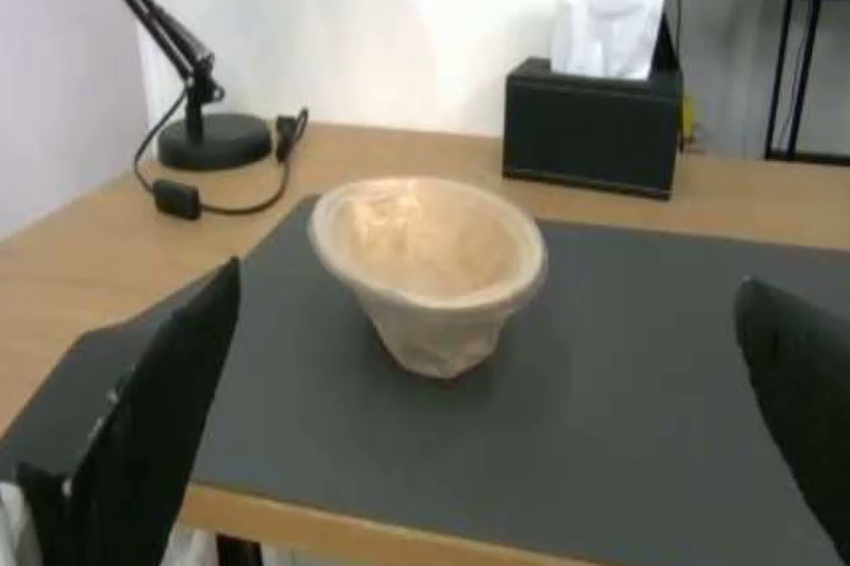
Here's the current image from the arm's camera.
Measured along its longest side, the tissue box located at (576,131) is about 7.6 inches.
The real-world distance between the bowl located at (438,257) and the tissue box located at (576,131) is approximately 11.4 inches.
Along the camera's viewing axis, the tissue box located at (576,131) is 29.0 inches out.
